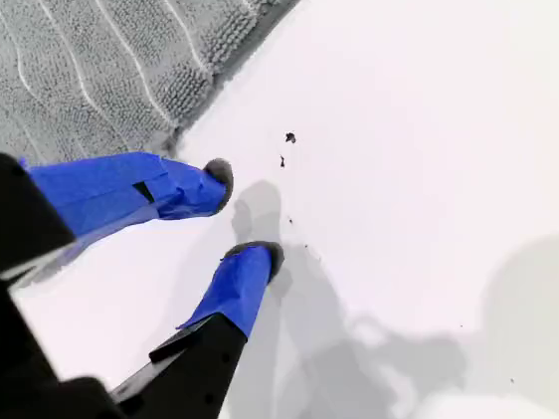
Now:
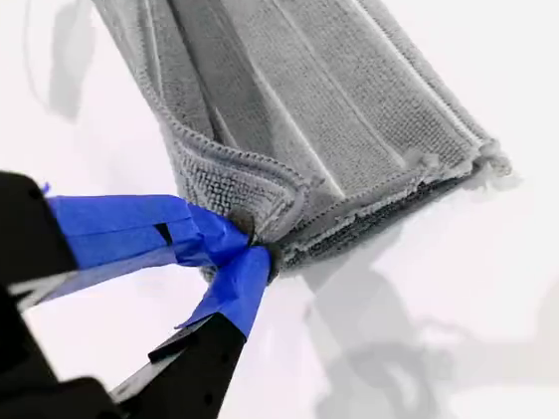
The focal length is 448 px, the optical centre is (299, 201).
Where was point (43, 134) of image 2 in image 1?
out of view
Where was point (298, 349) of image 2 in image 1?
[74, 354]
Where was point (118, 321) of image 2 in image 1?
out of view
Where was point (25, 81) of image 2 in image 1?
out of view
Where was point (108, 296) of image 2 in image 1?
out of view
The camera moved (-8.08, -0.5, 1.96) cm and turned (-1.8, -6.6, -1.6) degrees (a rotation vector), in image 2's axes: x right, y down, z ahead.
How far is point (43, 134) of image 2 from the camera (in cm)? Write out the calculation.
In image 1: out of view, so can't triangulate
Depth ~ 30.8 cm
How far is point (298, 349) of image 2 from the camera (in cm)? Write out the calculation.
In image 1: (74, 354)
Lens distortion: small
Corrected for the turn = (74, 354) rotated by (1.8, 6.6, 1.6) degrees = (133, 326)
Shift in x = 133 - 298 = -165 px
Pixels from centre = 133 - 299 = -166 px
Depth = (focal length * move right - pixels from centre * move ahead) / shift = (448 * (-8.08) - (-166) * 1.96) / (-165) = (-3619.84 - (-325.36)) / (-165) = -3294.48 / (-165) = 20.0 cm
